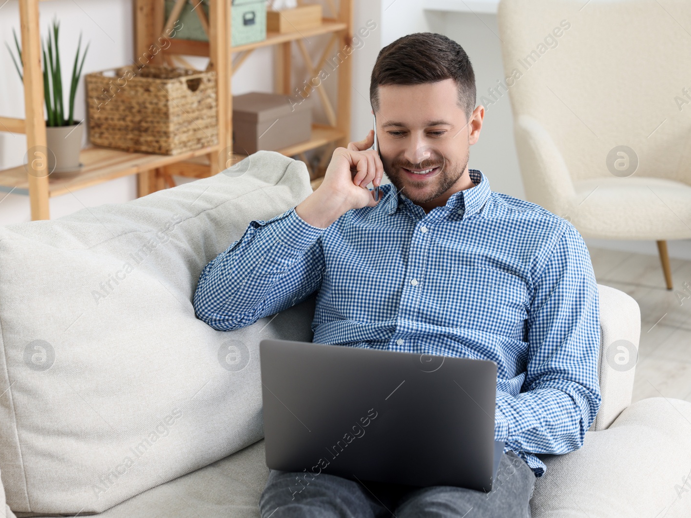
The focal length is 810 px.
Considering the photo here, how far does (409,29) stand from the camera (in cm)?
355

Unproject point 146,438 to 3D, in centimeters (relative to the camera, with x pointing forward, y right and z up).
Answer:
(110, -27, -24)

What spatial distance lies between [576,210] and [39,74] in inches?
62.6

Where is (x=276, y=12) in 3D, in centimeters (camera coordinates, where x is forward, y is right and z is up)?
(315, -27, 96)

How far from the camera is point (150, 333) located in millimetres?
1121

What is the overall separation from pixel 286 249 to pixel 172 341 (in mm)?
233

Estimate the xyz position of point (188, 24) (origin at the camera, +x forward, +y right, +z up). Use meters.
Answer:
(2.87, -0.56, 0.83)

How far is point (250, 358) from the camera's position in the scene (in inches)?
49.3

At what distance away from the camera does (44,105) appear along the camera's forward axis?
8.08 ft

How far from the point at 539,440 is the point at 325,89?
2.77 m

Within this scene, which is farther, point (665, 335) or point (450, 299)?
point (665, 335)

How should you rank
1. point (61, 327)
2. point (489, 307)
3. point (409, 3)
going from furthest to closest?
point (409, 3)
point (489, 307)
point (61, 327)

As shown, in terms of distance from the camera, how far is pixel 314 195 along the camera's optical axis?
4.13 ft

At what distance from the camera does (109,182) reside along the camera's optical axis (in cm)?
276

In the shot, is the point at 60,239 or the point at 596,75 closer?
the point at 60,239

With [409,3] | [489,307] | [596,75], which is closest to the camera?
[489,307]

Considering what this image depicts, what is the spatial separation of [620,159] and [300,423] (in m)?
2.22

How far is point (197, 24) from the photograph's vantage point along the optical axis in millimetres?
2860

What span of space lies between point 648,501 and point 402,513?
0.35m

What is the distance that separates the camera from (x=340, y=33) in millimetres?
3490

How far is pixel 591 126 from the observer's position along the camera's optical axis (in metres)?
2.95

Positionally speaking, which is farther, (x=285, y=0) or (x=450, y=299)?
(x=285, y=0)

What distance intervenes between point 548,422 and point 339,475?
12.2 inches
